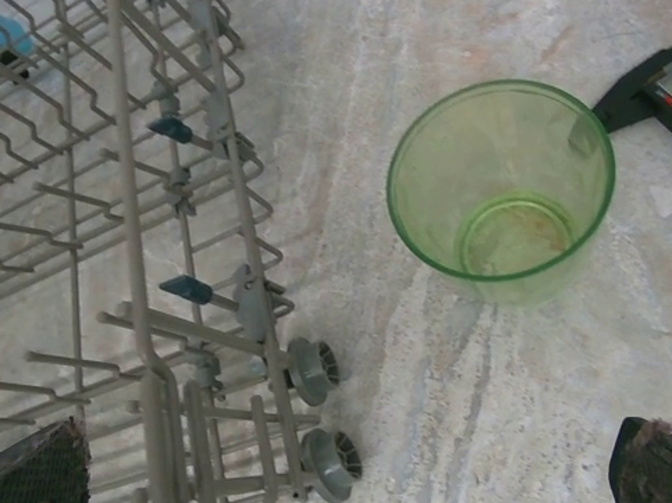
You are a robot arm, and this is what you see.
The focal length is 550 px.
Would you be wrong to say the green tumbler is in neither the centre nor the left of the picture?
No.
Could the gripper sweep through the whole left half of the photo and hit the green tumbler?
No.
